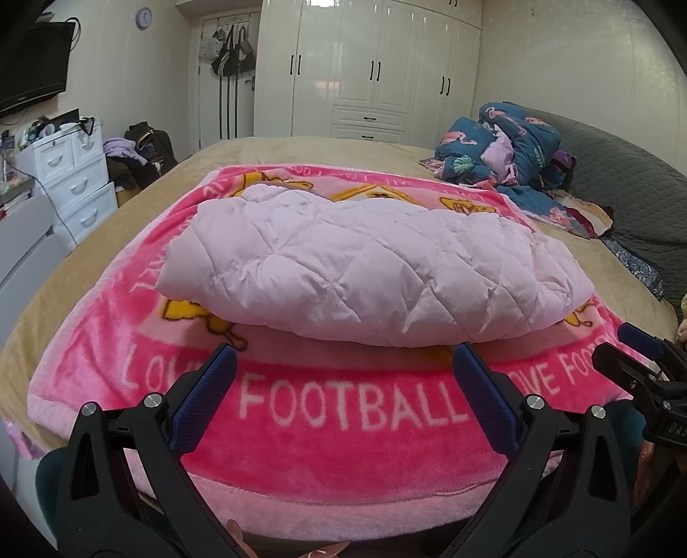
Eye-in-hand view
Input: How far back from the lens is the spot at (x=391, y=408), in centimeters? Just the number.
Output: 23.3
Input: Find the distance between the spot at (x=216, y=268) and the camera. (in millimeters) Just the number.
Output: 212
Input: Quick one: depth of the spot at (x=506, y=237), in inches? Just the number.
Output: 13.8
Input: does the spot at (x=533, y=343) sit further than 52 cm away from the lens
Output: No.
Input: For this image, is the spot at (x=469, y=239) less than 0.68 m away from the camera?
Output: Yes.
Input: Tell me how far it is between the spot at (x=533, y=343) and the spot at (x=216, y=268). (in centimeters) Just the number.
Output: 41.9
